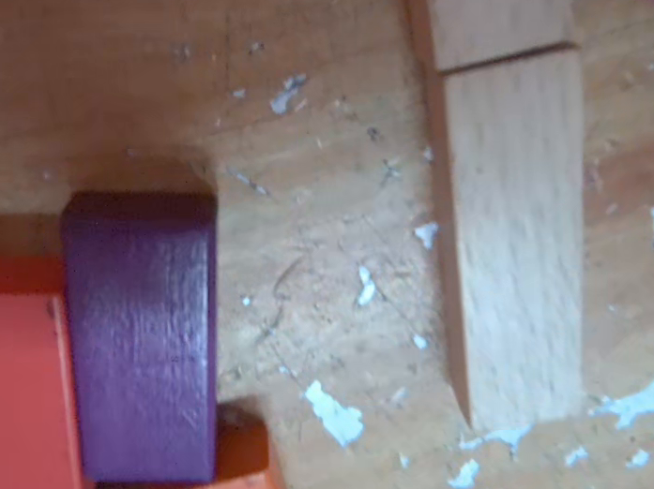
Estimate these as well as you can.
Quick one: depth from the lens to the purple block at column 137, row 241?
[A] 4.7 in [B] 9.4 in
A
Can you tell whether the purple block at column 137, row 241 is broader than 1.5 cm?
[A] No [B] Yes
B
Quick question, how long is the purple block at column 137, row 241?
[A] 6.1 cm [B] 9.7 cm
A
